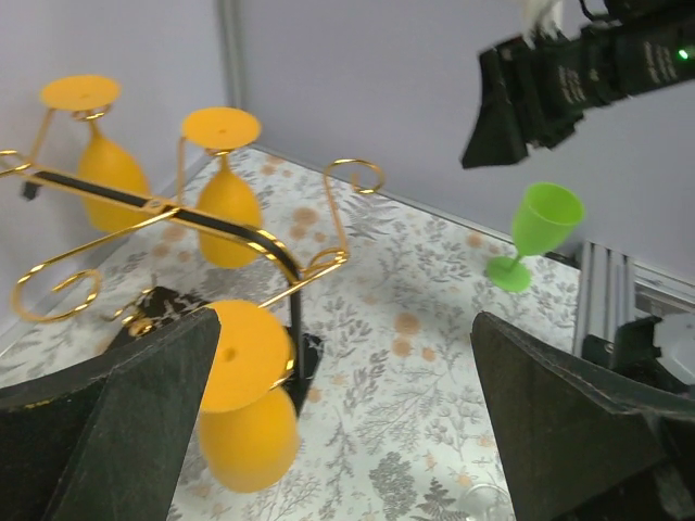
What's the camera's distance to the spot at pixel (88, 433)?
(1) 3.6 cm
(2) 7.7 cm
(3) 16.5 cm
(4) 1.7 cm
2

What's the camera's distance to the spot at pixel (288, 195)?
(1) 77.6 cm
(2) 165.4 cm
1

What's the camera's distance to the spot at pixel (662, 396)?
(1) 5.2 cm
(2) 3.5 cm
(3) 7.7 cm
3

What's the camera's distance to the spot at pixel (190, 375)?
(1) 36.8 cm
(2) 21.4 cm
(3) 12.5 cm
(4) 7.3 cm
3

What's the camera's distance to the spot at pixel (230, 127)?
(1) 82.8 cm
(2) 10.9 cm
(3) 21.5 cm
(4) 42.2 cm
4

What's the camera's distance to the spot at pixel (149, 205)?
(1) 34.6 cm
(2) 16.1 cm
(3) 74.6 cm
1

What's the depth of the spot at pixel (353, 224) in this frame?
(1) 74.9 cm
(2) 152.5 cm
1

